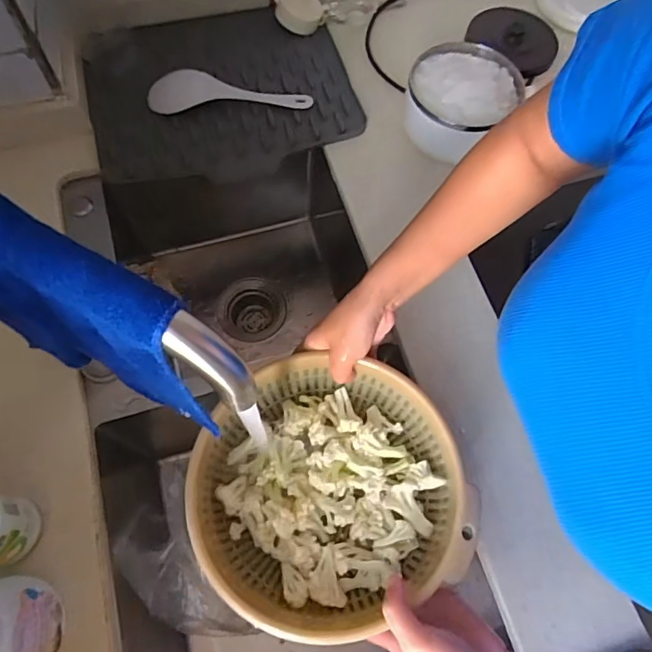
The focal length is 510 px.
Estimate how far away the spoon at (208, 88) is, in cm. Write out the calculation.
Edge pixels: (147, 103), (310, 95)
Real size across the line of sight ~ 22.5 cm
Apparent size = sqrt((310 - 147)**2 + (103 - 95)**2) = 163 px
Distance = focal length * real size / apparent size = 510 * 22.5 / 163 = 70.4 cm
